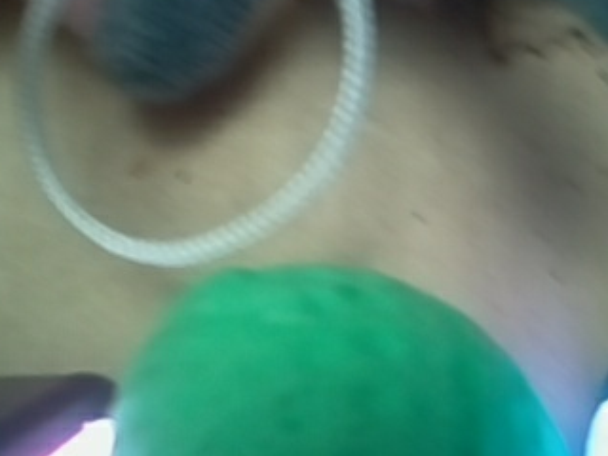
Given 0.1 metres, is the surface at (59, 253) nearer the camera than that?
yep
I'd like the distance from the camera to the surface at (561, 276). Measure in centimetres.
~7 centimetres
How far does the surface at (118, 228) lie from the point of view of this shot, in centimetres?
~7 centimetres
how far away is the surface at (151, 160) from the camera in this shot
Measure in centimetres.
~8 centimetres
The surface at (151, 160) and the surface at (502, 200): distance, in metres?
~0.04 metres
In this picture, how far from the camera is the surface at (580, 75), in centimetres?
~7 centimetres
